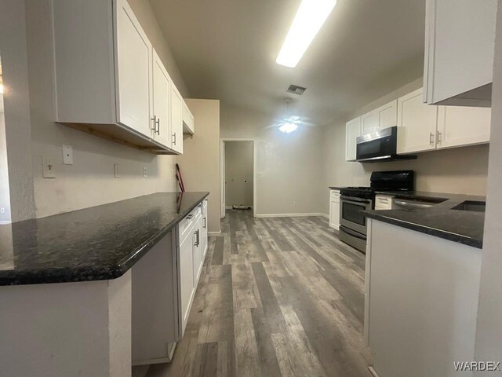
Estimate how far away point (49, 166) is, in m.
1.07
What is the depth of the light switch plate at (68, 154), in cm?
119.1
